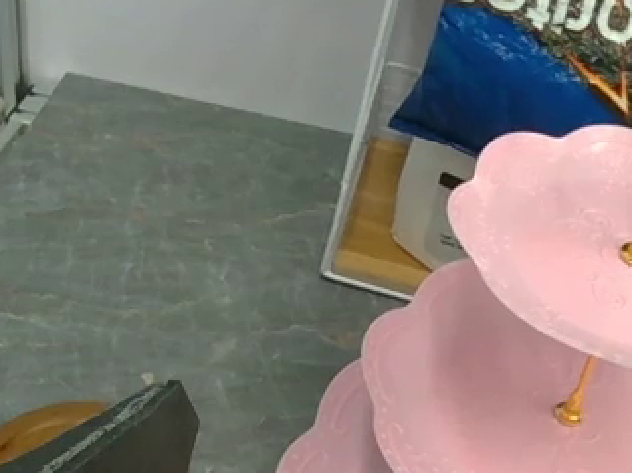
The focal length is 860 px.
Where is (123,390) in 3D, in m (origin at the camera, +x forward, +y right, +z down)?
(0.507, -0.108, 0.090)

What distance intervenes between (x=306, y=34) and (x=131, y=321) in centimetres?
30.7

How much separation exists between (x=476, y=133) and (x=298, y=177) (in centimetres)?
23.4

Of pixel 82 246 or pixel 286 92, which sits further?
pixel 286 92

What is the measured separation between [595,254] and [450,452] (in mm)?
110

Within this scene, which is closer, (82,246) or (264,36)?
(82,246)

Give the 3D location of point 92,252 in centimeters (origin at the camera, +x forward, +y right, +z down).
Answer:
(59.8, -14.6, 1.2)

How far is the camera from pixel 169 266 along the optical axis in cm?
60.0

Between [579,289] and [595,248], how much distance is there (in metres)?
0.03

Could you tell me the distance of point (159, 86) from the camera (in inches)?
30.75

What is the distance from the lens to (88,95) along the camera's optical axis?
0.75m

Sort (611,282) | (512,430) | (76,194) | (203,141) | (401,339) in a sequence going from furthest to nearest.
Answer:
(203,141), (76,194), (401,339), (512,430), (611,282)

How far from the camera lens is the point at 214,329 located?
1.829 feet

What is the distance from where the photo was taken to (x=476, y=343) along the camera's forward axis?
419 mm

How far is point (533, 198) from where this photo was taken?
35.6cm

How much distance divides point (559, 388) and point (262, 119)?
43.9cm

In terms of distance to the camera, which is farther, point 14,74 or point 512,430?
point 14,74

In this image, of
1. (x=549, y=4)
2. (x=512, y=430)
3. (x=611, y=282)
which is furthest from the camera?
(x=549, y=4)

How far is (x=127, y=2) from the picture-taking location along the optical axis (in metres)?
0.74

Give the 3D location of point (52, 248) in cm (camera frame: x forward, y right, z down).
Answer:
(59.7, -17.1, 0.9)

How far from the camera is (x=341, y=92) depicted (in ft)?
2.49

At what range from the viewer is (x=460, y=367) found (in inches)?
16.20

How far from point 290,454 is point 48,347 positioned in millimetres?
163
